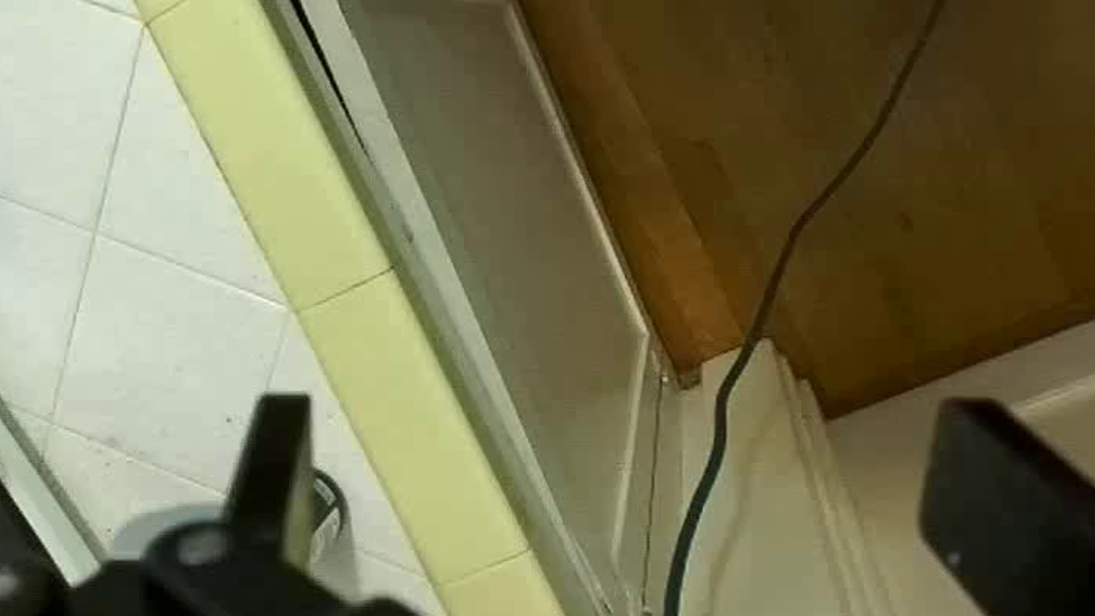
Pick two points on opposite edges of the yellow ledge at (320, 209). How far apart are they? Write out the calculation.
True span ≈ 5.3 cm
Edge pixels: (260, 240), (355, 193)
Span in the image = sqrt((355 - 260)^2 + (240 - 193)^2) = 106 px
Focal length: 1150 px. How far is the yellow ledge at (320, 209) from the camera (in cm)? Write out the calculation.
Distance from the camera = focal length * true span / span in the image = 1150 * 5.3 / 106 = 57.5 cm
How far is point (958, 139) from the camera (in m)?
1.287
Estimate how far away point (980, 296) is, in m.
1.318
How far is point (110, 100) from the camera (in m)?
0.567
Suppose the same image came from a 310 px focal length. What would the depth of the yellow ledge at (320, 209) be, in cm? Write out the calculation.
Distance from the camera = focal length * true span / span in the image = 310 * 5.3 / 106 = 15.5 cm
